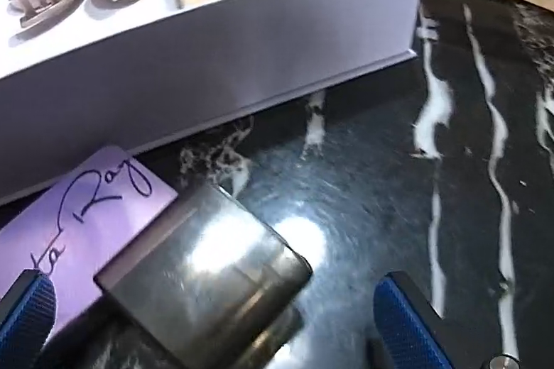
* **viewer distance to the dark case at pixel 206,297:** 10 centimeters
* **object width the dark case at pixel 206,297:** 4 centimeters
